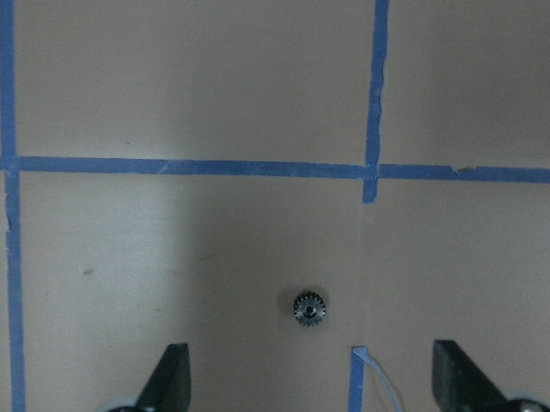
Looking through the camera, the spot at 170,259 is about 0.28 m away.
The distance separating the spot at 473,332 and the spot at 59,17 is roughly 0.35 m.
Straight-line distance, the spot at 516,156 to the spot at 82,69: 0.30 m.
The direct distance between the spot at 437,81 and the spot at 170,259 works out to 0.22 m.
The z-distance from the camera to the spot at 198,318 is 0.28 m.
